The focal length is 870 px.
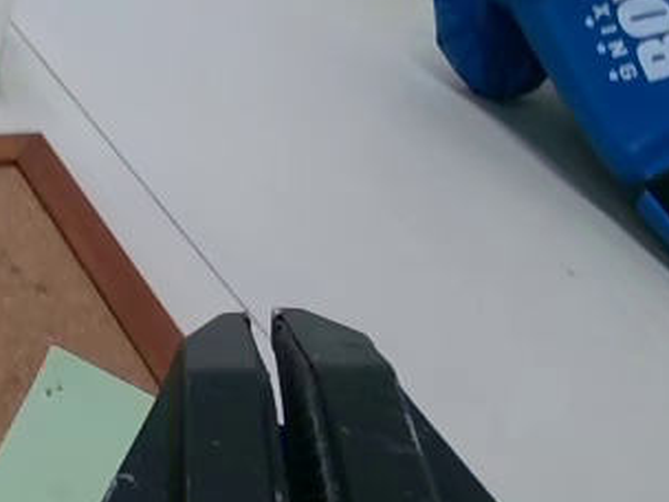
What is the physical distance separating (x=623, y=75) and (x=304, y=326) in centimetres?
45.9

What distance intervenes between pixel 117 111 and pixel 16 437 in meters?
0.21

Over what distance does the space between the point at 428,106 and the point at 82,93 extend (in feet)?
0.77

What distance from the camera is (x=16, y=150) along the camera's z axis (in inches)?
12.46

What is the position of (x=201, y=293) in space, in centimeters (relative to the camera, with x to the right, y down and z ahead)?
(-4.8, 1.6, 31.0)

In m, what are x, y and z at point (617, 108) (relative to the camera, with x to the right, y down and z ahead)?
(0.150, -0.076, 0.501)

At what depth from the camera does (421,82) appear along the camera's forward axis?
57.6 cm

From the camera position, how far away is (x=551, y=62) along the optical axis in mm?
524

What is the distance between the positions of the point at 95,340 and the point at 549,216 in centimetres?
30.1

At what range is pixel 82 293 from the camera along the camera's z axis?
271 mm

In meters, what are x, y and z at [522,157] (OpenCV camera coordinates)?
(0.108, -0.055, 0.540)

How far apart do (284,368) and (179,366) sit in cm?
1.1

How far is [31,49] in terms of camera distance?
407mm

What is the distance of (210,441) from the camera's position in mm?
68

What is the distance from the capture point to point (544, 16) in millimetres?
524

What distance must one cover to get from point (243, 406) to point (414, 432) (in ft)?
0.05

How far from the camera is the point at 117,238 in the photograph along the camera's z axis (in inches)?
11.66

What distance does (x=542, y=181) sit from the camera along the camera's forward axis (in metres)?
0.52
